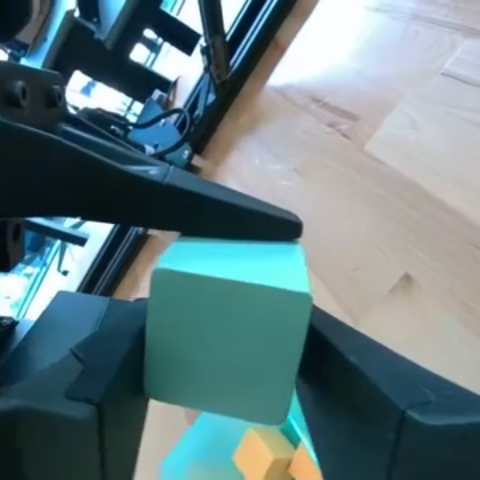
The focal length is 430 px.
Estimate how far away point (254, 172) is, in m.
0.390
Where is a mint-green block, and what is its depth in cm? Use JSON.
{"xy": [230, 327], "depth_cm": 8.2}
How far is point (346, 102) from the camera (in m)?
0.330
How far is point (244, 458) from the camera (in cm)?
28.7
